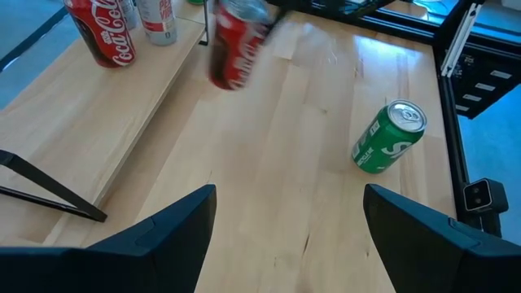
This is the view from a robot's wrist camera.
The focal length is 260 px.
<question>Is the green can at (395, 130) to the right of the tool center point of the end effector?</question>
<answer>yes</answer>
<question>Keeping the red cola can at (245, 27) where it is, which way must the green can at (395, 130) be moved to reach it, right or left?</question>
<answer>left</answer>
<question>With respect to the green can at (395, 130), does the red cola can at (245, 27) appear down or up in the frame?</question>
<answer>up</answer>
